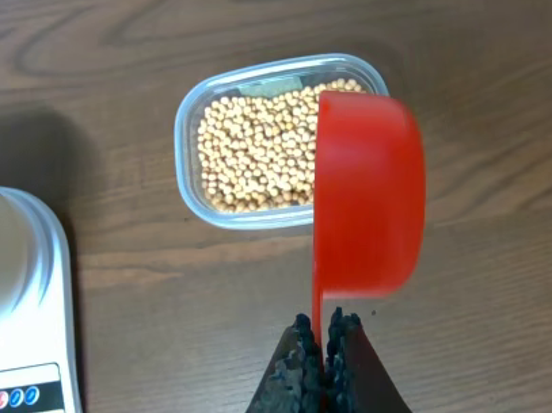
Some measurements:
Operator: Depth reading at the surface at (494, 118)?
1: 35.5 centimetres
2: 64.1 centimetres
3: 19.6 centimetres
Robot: 1
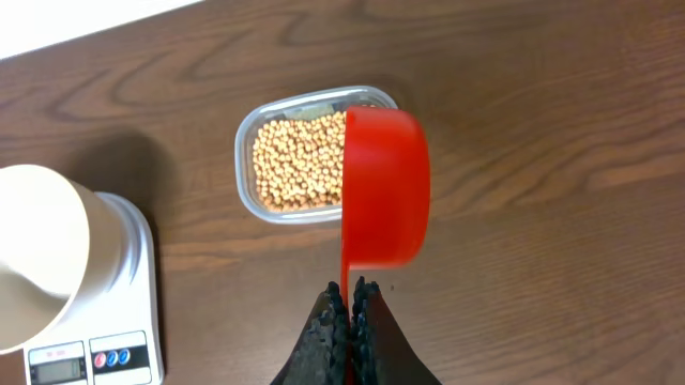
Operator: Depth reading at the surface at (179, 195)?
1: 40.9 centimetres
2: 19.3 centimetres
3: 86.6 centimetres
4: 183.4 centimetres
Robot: 1
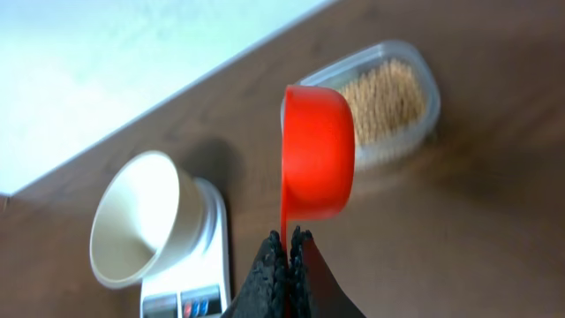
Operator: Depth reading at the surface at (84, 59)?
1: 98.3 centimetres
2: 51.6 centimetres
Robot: 2
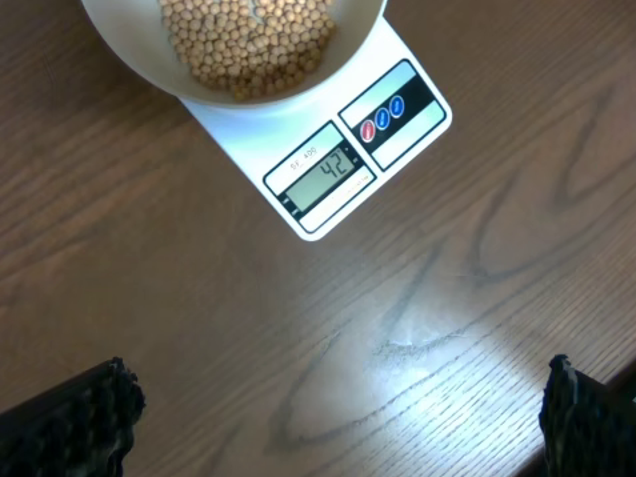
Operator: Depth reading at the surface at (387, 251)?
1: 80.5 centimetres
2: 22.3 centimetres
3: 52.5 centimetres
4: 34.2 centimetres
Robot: 4
